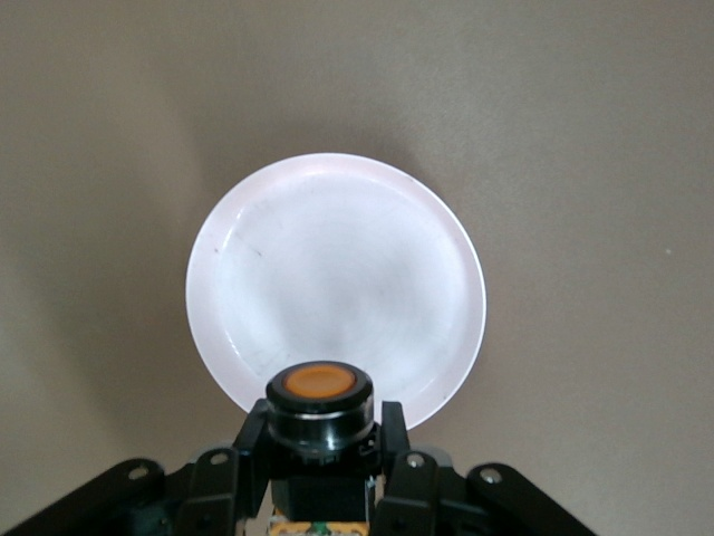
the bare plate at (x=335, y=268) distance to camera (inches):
10.6
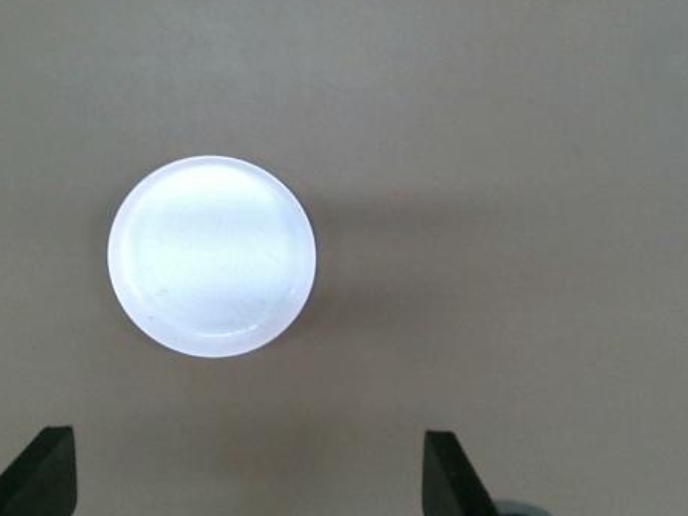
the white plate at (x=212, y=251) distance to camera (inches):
21.0
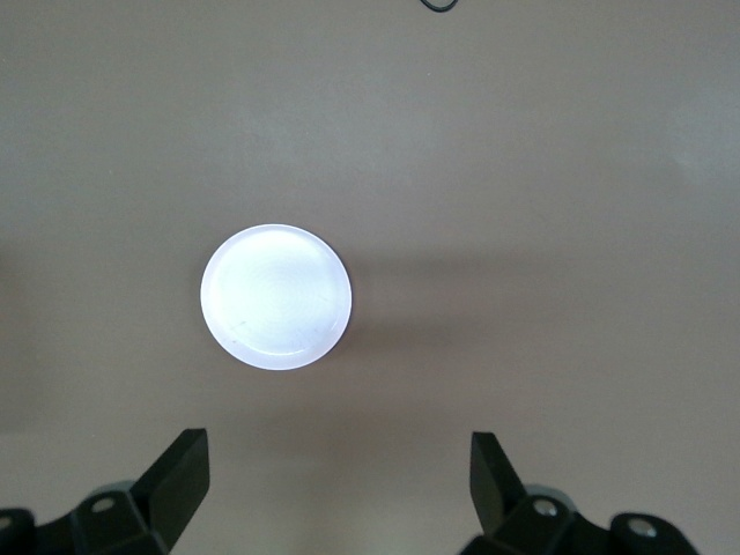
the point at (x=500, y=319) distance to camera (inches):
22.9
